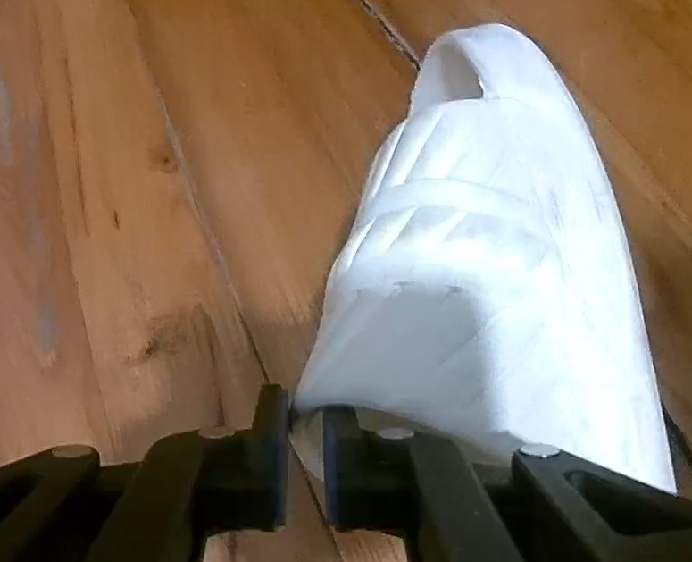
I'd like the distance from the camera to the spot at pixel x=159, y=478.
The camera sees the spot at pixel x=159, y=478 at a depth of 0.086 meters.
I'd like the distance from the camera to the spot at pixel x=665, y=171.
The camera sees the spot at pixel x=665, y=171 at a depth of 0.300 meters.
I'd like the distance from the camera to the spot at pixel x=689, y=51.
The camera sees the spot at pixel x=689, y=51 at a depth of 0.342 meters.
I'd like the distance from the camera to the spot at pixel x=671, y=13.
The camera sees the spot at pixel x=671, y=13 at a depth of 0.361 meters.
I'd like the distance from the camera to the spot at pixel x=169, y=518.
The camera sees the spot at pixel x=169, y=518 at a depth of 0.076 meters.
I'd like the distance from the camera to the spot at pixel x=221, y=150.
The camera sees the spot at pixel x=221, y=150 at a depth of 0.335 meters.
